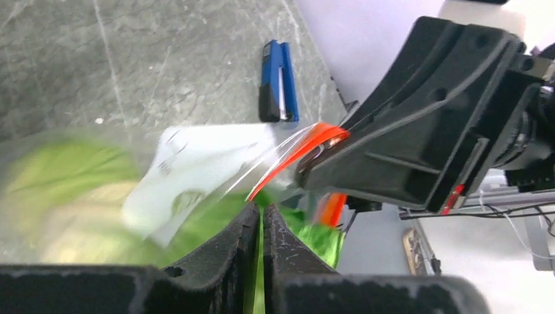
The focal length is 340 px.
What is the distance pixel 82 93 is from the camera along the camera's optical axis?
13.83 inches

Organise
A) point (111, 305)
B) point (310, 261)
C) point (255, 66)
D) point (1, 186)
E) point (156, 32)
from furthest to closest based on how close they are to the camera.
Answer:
point (255, 66)
point (156, 32)
point (1, 186)
point (310, 261)
point (111, 305)

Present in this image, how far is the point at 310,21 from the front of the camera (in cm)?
75.5

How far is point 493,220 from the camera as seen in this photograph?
97.9 cm

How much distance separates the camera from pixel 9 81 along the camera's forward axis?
0.31 meters

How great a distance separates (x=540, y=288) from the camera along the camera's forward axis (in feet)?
3.28

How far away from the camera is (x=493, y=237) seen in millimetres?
997

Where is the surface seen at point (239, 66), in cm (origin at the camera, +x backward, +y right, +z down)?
(-53.5, -5.9, -14.0)

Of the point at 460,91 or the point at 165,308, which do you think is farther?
the point at 460,91

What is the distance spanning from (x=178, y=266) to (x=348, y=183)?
0.12 metres

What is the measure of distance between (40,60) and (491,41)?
14.60 inches

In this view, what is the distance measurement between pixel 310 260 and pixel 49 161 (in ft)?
1.05

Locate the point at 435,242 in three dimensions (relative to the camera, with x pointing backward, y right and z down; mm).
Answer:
(-1049, 488, 265)

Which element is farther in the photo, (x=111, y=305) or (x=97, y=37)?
(x=97, y=37)

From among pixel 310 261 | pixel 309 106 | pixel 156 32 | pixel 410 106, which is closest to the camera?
pixel 310 261

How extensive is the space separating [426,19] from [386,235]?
0.66 metres

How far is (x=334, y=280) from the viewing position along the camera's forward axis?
3.3cm

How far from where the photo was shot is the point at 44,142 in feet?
1.04

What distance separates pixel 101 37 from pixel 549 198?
2.749 ft

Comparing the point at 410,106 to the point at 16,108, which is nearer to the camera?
the point at 410,106

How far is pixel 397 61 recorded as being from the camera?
0.20 m

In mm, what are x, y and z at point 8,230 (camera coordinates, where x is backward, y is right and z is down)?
(-282, -227, 61)

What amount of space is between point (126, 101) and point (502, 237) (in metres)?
1.06
